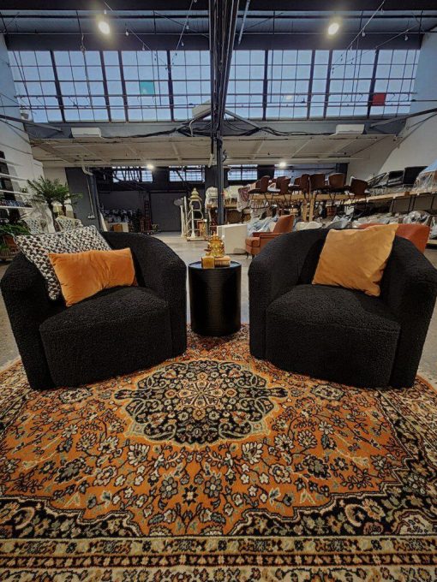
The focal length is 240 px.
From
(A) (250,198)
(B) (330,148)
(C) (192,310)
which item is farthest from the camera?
(B) (330,148)

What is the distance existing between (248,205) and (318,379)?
8.22 meters

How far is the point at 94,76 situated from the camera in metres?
7.96

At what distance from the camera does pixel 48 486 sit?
87 cm

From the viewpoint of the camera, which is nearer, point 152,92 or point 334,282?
point 334,282

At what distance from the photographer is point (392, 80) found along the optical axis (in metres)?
7.97

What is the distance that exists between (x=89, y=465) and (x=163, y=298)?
894 millimetres

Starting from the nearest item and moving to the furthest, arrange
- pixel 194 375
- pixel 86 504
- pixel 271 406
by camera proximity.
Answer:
1. pixel 86 504
2. pixel 271 406
3. pixel 194 375

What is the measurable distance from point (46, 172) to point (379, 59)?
1391 cm

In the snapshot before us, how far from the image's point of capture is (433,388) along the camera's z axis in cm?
131

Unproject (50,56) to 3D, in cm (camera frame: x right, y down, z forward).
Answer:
(-543, -759, 782)

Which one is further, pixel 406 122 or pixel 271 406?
pixel 406 122

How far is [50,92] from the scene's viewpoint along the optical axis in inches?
310

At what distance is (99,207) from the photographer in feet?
39.7

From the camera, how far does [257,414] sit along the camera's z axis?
3.81ft

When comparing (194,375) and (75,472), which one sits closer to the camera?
(75,472)

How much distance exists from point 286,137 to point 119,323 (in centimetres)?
888

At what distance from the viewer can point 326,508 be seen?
2.57 feet

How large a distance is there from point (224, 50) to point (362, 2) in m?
4.92

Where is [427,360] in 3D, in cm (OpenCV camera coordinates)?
(137, 46, 158)

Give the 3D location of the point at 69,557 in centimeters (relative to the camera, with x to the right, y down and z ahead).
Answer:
(-42, 75, 68)

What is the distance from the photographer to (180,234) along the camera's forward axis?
15078 millimetres

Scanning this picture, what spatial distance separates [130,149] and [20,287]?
956 centimetres
